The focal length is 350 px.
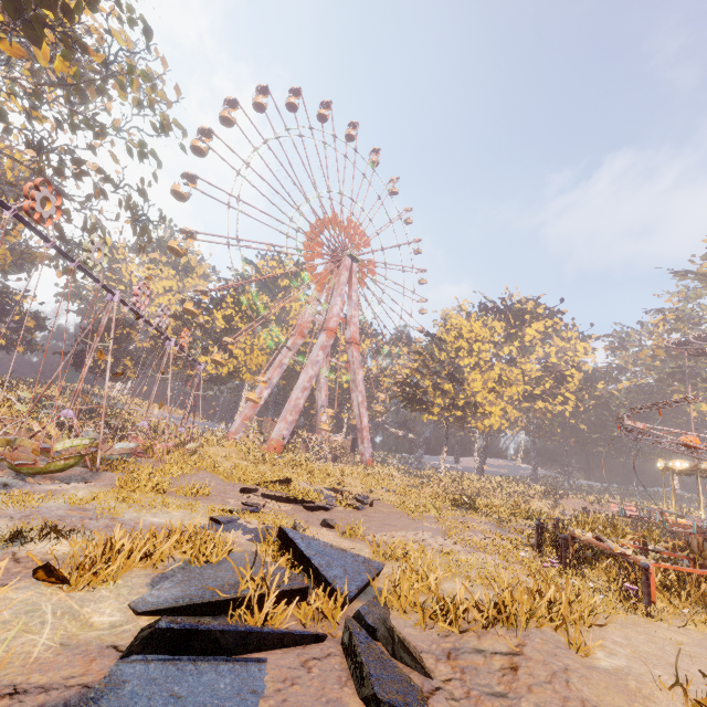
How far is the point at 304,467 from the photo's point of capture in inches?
937

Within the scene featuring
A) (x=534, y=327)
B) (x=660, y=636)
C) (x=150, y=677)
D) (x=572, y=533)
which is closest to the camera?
(x=150, y=677)

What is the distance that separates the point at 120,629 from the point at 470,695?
10.9ft

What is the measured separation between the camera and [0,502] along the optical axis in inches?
256

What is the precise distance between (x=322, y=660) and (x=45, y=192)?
12048 mm

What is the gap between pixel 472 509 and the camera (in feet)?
58.9

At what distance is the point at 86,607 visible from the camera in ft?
11.9

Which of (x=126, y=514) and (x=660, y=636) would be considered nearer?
(x=660, y=636)

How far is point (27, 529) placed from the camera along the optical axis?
564cm

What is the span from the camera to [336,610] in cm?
439

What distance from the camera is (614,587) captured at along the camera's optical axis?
276 inches

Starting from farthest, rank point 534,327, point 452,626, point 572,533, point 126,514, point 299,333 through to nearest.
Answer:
point 534,327 → point 299,333 → point 572,533 → point 126,514 → point 452,626

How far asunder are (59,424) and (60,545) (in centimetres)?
2555

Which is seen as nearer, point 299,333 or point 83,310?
point 299,333

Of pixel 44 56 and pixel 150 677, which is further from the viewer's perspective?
pixel 44 56

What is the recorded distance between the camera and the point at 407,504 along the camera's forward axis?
16.8m

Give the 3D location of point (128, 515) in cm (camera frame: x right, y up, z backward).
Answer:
(-459, -330, -721)

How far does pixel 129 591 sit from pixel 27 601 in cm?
92

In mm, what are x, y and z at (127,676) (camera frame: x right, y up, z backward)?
(-1671, -2390, -2615)

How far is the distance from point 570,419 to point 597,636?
82403 millimetres

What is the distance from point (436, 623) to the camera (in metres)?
4.54

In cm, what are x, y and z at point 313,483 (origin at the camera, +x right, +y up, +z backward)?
(-228, -734, -2000)

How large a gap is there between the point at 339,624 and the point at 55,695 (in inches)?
105
